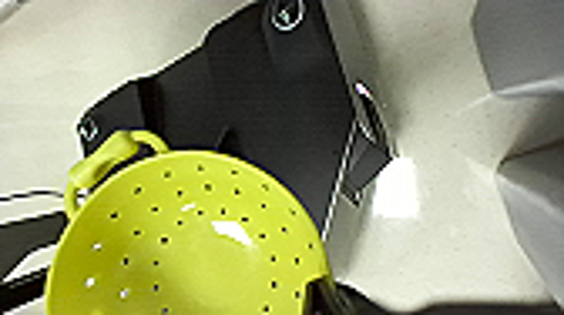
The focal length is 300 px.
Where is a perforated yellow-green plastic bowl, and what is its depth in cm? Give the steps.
Location: (189, 239)
Edges: (68, 231), (313, 231)
Size in the image = 313 - 68 = 245 px
Actual size ~ 11.6 cm
Depth = focal length * actual size / size in the image = 300 * 11.6 / 245 = 14.2 cm
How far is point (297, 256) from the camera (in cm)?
15.2
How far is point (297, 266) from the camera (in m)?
0.152
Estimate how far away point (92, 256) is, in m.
0.146
